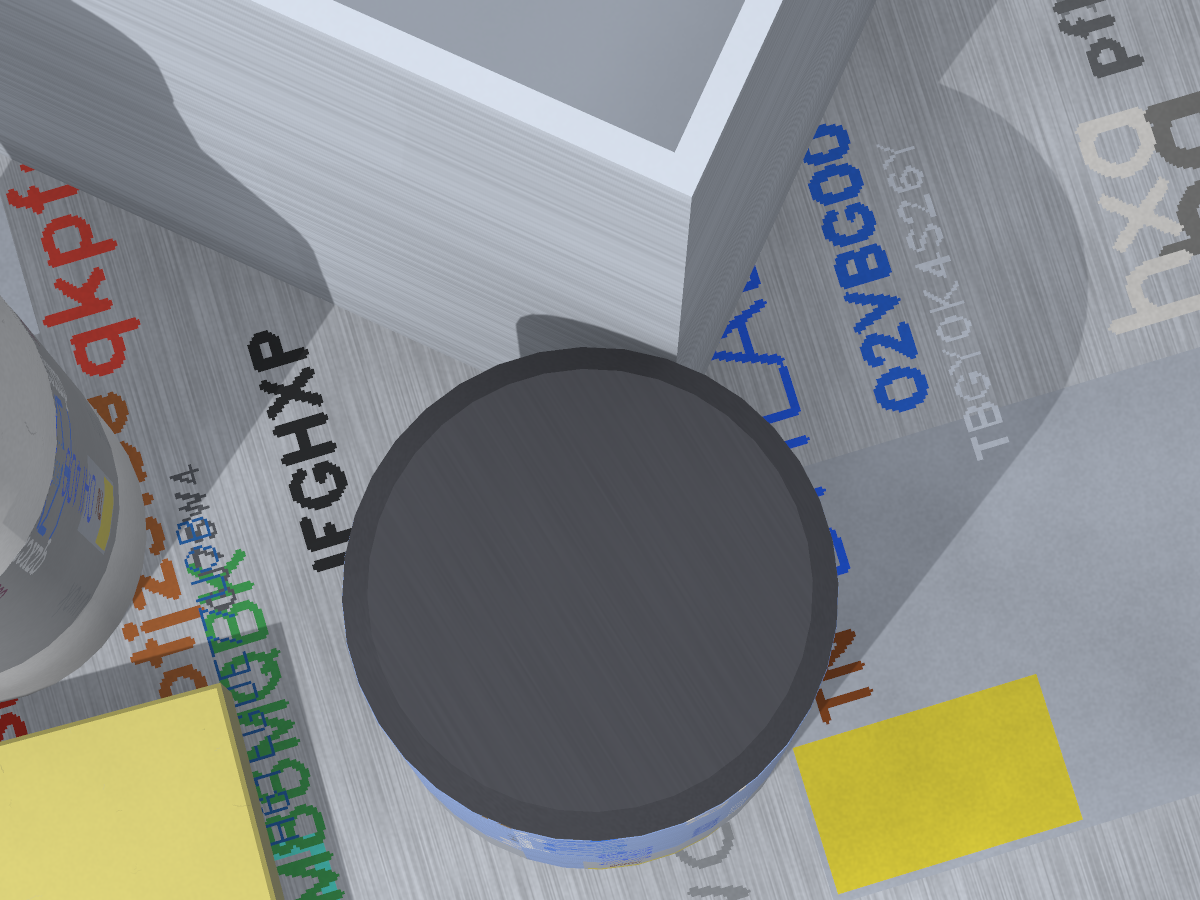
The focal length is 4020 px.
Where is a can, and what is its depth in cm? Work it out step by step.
Position in the image: (590, 604)
Endpoints: (397, 749), (792, 453)
Span in the image = sqrt((792 - 397)^2 + (749 - 453)^2) = 494 px
Physical span: about 7.4 cm
Distance from the camera = focal length * physical span / span in the image = 4020 * 7.4 / 494 = 60.2 cm
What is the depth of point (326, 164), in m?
0.581
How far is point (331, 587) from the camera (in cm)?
70.5
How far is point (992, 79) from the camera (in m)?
0.718
